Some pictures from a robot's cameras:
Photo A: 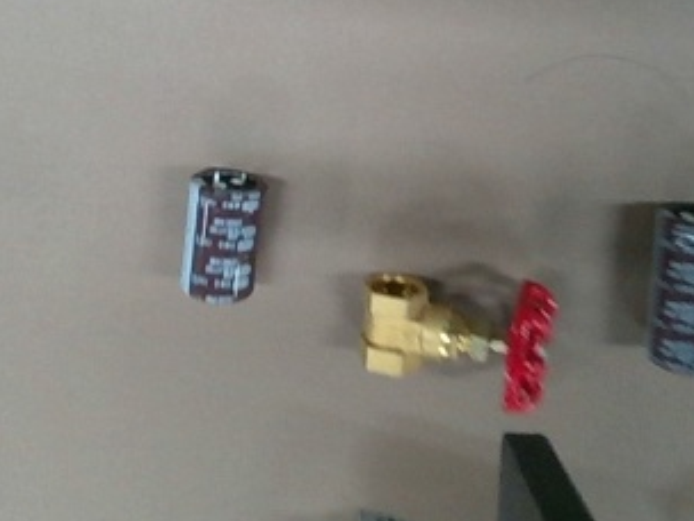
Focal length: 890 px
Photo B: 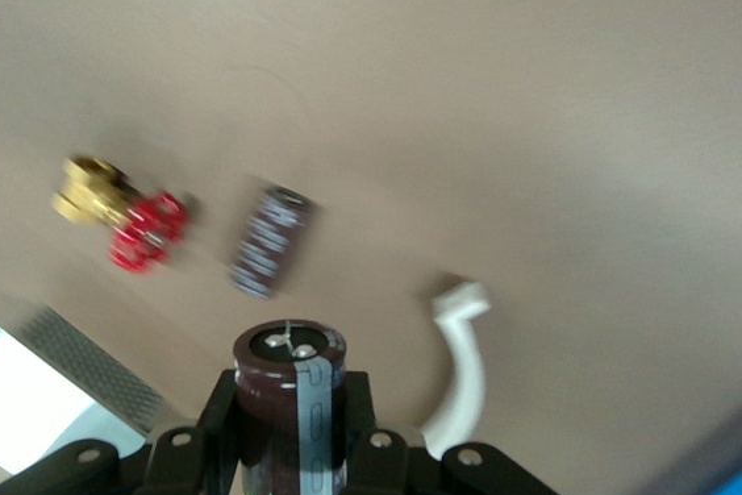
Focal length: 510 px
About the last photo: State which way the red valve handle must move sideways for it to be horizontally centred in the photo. Right.
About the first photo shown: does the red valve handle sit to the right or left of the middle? Right.
